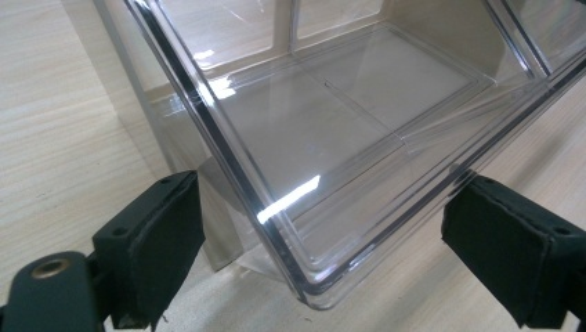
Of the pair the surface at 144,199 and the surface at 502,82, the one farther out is the surface at 502,82.
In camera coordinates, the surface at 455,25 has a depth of 250 mm.
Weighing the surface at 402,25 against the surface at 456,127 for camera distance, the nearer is the surface at 456,127.
